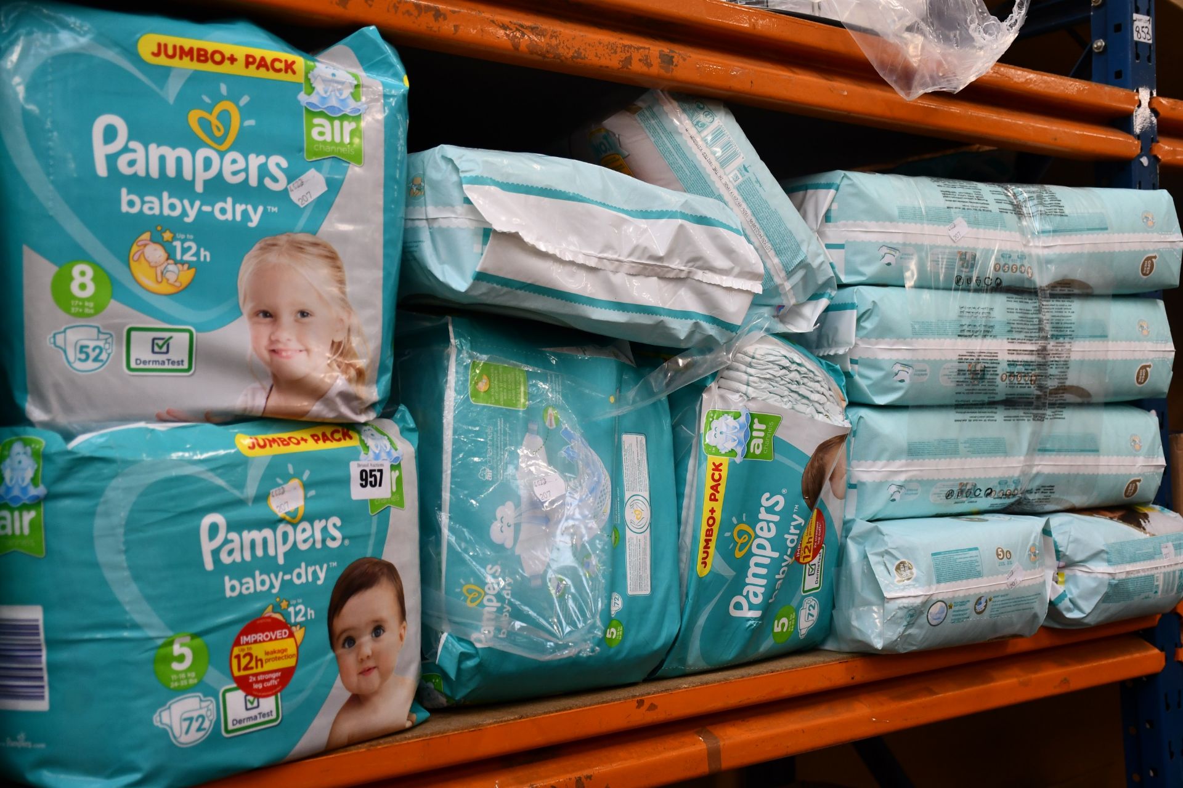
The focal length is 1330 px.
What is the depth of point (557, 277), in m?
1.310
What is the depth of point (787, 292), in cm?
154.2
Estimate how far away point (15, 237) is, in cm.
109.0
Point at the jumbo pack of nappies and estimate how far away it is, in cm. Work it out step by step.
Pixel: (536, 510)
Opposite edges: (508, 321), (568, 690)
Apparent span = √((568 − 508)² + (690 − 321)²) = 374 px
Physical span ≈ 38.0 cm
Depth = focal length × physical span / apparent span = 1330 × 38.0 / 374 = 135.1 cm
